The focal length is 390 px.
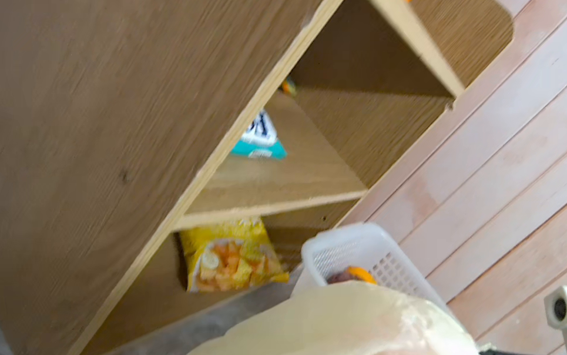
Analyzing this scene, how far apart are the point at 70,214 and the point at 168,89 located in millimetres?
104

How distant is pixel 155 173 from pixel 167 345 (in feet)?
0.708

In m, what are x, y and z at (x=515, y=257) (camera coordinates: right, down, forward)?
(0.360, 0.117, 0.579)

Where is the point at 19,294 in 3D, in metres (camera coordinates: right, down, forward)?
(-0.177, 0.074, 0.284)

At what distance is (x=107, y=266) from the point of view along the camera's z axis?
234mm

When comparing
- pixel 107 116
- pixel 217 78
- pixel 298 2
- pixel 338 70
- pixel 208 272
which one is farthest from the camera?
pixel 338 70

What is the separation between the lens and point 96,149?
0.237m

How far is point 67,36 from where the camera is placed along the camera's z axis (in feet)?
0.814

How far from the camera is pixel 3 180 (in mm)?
290

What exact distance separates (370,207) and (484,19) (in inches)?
14.64

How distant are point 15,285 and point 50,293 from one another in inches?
1.58

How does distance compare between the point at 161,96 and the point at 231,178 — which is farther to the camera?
the point at 231,178

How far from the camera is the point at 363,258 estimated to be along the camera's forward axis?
619 millimetres

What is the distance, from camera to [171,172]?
0.675ft

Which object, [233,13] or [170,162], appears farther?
[170,162]

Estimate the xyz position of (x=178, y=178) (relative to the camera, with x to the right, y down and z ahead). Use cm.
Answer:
(-5.1, 0.1, 20.4)

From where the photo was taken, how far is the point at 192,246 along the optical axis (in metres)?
0.418

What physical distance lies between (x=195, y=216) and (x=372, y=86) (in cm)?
30.8

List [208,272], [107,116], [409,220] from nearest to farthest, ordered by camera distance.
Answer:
[107,116]
[208,272]
[409,220]

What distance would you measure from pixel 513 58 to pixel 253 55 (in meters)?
0.561

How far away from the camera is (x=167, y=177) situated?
20.8 cm

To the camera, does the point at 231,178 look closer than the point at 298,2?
No

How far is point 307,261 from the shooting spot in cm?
41.0
